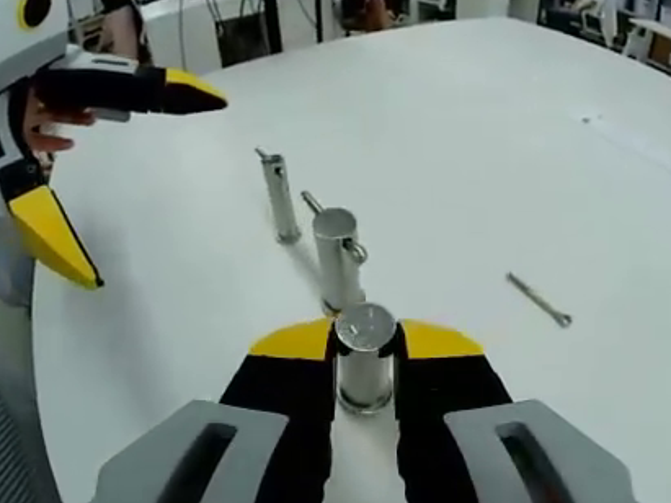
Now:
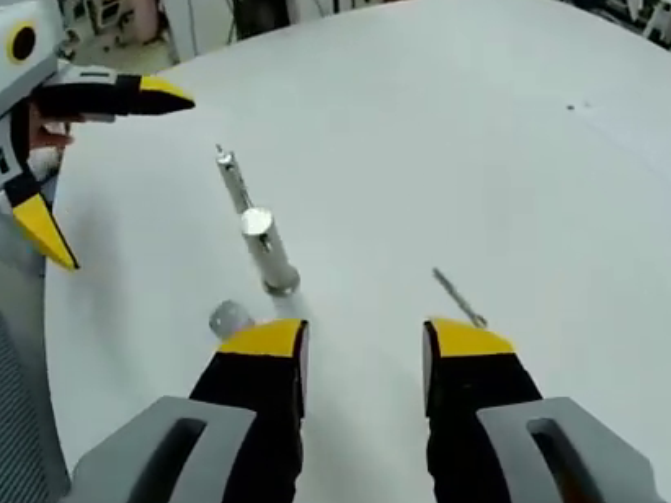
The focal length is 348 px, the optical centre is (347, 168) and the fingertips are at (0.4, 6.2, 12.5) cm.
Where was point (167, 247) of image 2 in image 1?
[187, 266]
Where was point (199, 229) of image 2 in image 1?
[226, 247]
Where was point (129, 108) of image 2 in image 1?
[149, 105]
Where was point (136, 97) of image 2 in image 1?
[159, 91]
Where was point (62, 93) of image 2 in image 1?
[70, 81]
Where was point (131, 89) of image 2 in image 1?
[154, 81]
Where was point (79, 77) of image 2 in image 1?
[91, 63]
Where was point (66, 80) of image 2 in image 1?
[76, 66]
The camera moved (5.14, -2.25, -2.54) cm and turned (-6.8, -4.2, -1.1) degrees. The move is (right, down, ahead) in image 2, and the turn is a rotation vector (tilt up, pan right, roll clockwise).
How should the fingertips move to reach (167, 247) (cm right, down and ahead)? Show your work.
In image 1: (187, 266)
Lens distortion: too large to triangulate
Depth ≈ 24.4 cm
Right of the camera ≈ -14.3 cm
Down from the camera ≈ 6.3 cm
Offset = (right, down, depth) - fingertips = (-14.3, 6.3, 24.4) - (0.4, 6.2, 12.5) = (-14.7, 0.1, 11.9) cm
Would the fingertips close on that exact spot? no
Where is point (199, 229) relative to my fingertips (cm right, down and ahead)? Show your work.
In image 1: (226, 247)
Lens distortion: too large to triangulate
Depth ≈ 25.7 cm
Right of the camera ≈ -11.8 cm
Down from the camera ≈ 4.9 cm
Offset = (right, down, depth) - fingertips = (-11.8, 4.9, 25.7) - (0.4, 6.2, 12.5) = (-12.2, -1.3, 13.2) cm
Would the fingertips close on that exact spot? no
